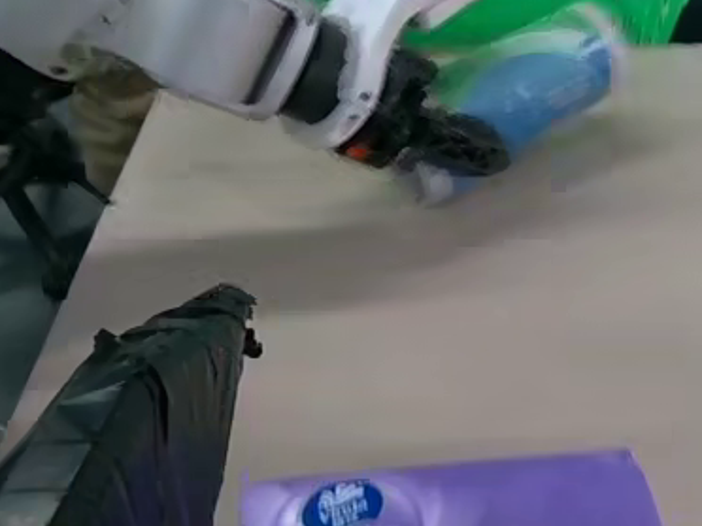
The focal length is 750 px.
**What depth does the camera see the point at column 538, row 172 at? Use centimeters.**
The camera is 40.6 cm from the point at column 538, row 172.

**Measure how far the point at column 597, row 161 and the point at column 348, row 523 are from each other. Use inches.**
~11.2 in

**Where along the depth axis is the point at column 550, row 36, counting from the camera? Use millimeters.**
Estimated at 410 mm.

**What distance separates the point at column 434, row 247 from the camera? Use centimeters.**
36.4 cm.

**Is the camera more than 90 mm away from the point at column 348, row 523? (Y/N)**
Y

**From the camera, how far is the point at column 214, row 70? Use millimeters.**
Maybe 304 mm.

